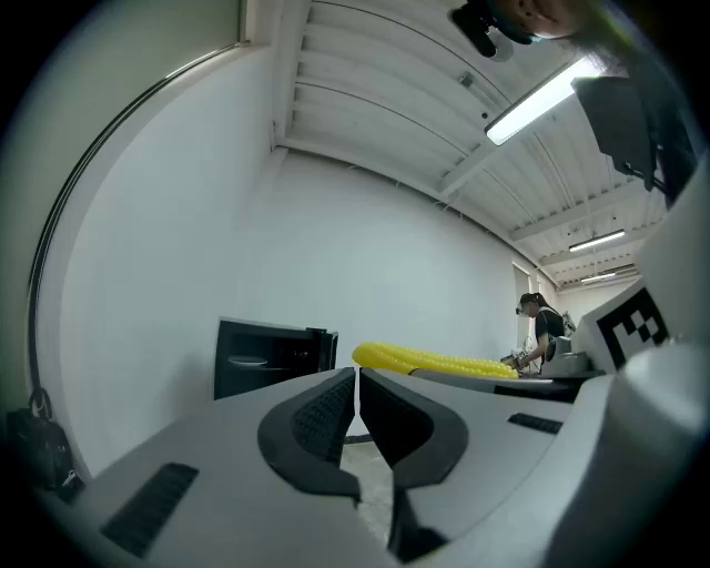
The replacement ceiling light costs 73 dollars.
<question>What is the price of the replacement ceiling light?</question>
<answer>73 dollars</answer>
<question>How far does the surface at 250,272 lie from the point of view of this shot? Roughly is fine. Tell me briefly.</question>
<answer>Roughly 1.1m from the viewpoint.</answer>
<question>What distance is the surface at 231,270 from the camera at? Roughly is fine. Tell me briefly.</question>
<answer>Estimated at 1.1m.</answer>
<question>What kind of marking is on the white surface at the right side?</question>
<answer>A black-and-white square marker pattern</answer>
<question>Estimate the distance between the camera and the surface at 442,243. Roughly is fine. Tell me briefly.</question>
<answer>Roughly 1.8m from the viewpoint.</answer>
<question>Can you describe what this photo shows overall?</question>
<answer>A wide, rounded view looks past dark gripper fingers into a white-walled room with long ceiling lights. A bumpy yellow object and an open black box-like unit sit beyond the gripper. A person in a dark top and cap is working in the background on the right.</answer>
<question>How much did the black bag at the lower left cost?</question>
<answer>The photo can't tell me that.</answer>
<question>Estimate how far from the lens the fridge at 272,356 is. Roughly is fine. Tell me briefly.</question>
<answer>Roughly 0.7m from the viewpoint.</answer>
